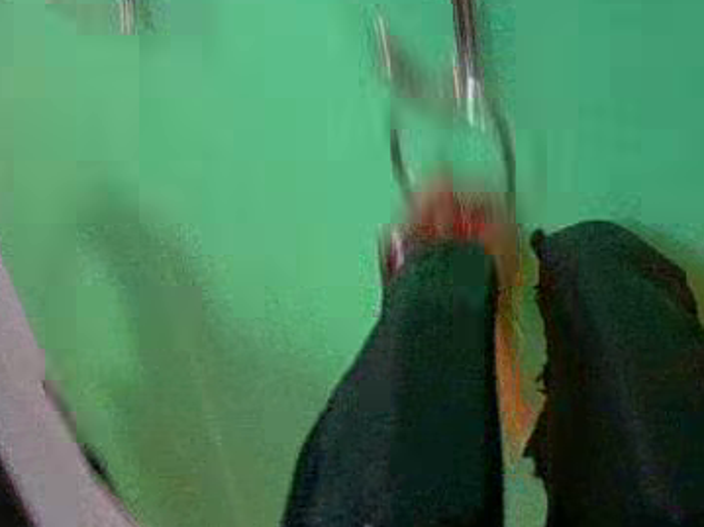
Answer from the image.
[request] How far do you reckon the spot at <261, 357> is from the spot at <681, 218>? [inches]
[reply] 4.9
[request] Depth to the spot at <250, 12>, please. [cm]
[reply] 13.5
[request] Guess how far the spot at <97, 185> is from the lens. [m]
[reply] 0.227
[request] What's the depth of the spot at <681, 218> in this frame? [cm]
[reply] 9.1
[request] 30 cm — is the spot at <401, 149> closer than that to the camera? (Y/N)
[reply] Y
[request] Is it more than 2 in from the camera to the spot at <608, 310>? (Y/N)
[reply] Y
